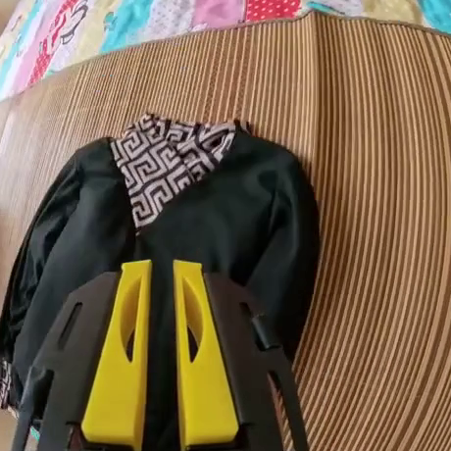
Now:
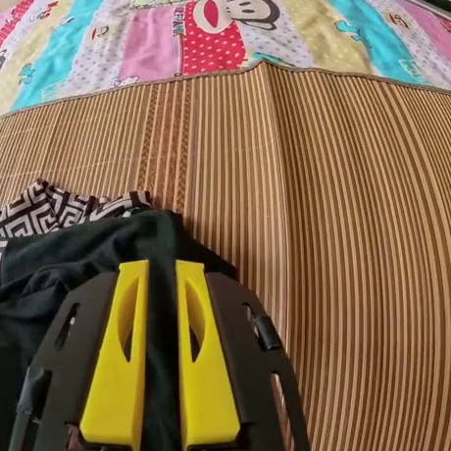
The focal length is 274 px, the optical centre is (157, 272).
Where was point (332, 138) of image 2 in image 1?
[370, 85]
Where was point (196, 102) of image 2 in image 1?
[255, 47]
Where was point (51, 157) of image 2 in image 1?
[136, 92]
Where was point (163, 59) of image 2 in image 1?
[229, 7]
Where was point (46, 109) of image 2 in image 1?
[130, 51]
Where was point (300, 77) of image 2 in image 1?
[347, 25]
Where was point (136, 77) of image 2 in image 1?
[206, 24]
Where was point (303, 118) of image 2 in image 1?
[345, 64]
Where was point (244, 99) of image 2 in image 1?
[295, 46]
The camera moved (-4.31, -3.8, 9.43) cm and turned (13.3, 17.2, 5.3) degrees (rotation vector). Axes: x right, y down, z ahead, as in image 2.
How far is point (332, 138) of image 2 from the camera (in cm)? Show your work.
Same point in image 1: (370, 85)
Lens distortion: too large to triangulate
Estimated depth ≈ 25.5 cm
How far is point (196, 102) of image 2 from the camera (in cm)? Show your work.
Same point in image 1: (255, 47)
Lens distortion: too large to triangulate
Estimated depth ≈ 32.1 cm
